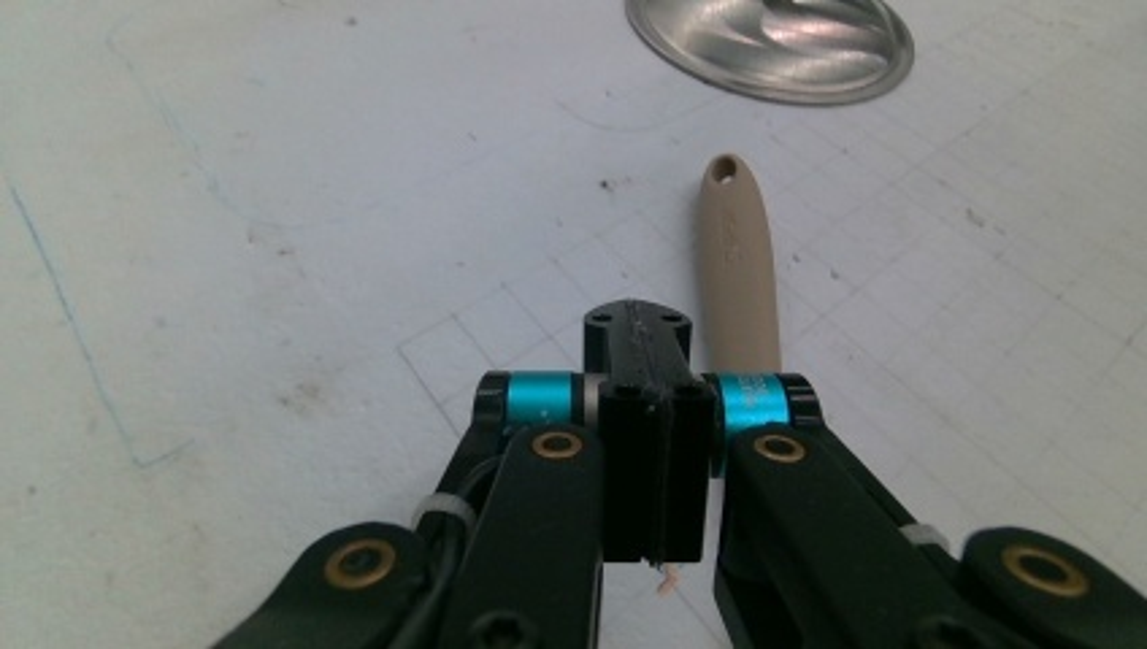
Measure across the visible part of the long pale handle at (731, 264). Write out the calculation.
Real size ≈ 2.4 cm
Endpoints: (699, 267), (772, 262)
Apparent size = √((772 − 699)² + (267 − 262)²) = 73 px
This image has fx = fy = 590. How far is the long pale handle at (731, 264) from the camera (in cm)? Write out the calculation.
Depth = focal length × real size ÷ apparent size = 590 × 2.4 ÷ 73 = 19.4 cm
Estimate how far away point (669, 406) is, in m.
0.068
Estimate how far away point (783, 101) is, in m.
0.263
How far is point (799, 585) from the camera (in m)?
0.049
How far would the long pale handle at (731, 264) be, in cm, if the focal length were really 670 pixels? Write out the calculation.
Depth = focal length × real size ÷ apparent size = 670 × 2.4 ÷ 73 = 22.0 cm
